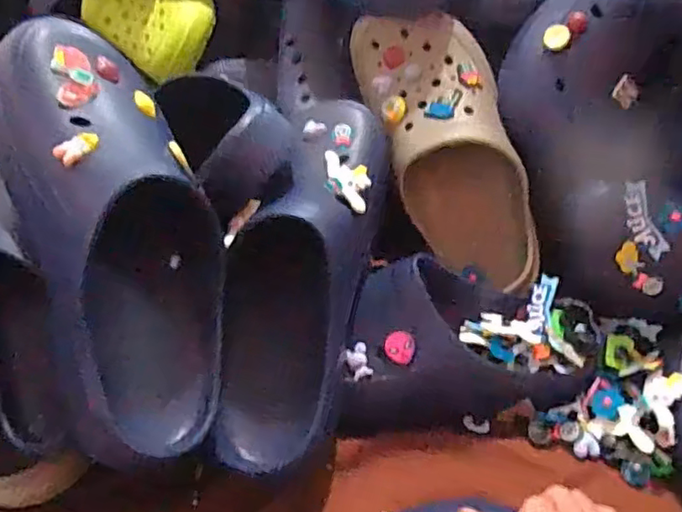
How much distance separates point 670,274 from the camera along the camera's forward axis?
49.1 cm

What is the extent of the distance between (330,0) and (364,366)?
34.9cm

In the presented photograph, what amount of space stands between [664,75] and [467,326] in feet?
0.87

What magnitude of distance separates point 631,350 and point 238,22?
20.67 inches

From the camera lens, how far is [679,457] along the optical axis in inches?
17.22

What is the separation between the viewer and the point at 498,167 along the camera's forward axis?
517 mm

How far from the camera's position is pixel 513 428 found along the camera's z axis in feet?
1.58

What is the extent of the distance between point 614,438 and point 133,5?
0.66 m

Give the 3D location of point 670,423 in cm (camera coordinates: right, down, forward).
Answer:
(23.9, 12.1, 44.0)

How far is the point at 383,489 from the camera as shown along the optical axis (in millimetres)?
465

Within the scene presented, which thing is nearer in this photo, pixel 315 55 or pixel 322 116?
pixel 322 116

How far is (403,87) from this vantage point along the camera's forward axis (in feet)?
1.77

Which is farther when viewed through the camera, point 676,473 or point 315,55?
point 315,55

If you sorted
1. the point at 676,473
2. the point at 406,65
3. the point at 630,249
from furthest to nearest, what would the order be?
the point at 406,65 → the point at 630,249 → the point at 676,473

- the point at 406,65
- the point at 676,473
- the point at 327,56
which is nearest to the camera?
the point at 676,473

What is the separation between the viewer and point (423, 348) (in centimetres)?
47.8

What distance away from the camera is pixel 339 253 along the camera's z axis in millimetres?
431

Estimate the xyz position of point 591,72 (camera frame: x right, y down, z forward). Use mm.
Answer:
(211, -154, 507)

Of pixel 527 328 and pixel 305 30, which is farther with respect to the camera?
pixel 305 30

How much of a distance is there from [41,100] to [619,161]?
462 mm

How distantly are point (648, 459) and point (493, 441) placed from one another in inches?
4.42

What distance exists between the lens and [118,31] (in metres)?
0.69

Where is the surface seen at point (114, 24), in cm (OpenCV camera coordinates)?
(-26.2, -26.8, 69.5)
